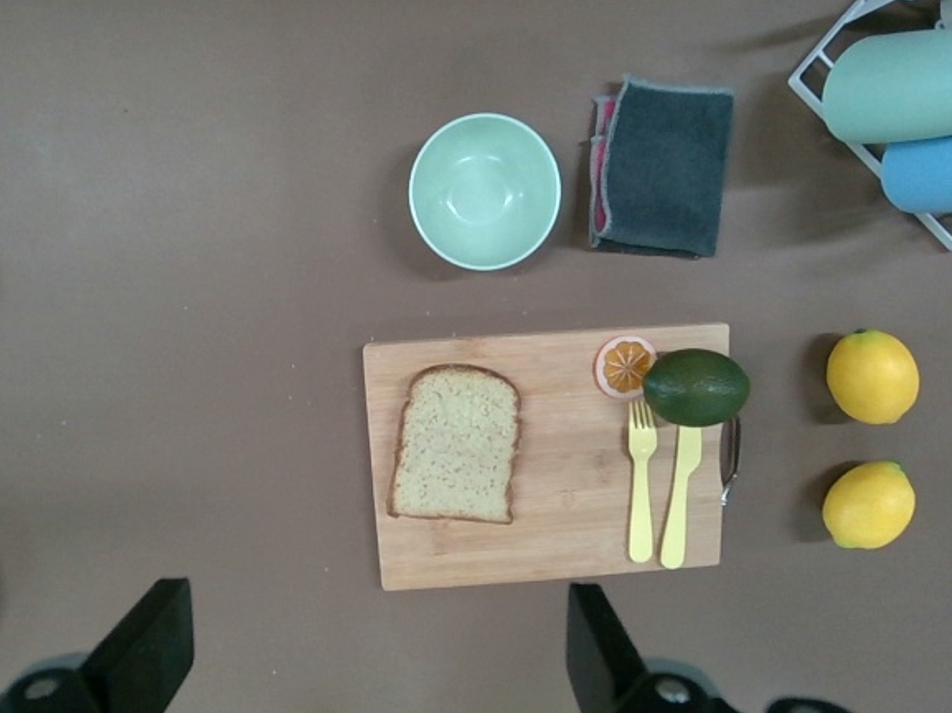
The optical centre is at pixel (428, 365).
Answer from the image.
Prompt: Position of the orange slice w.r.t. the fingertips, camera axes x right, y down, z forward, in centimetres.
Response: (18.8, -6.9, 40.2)

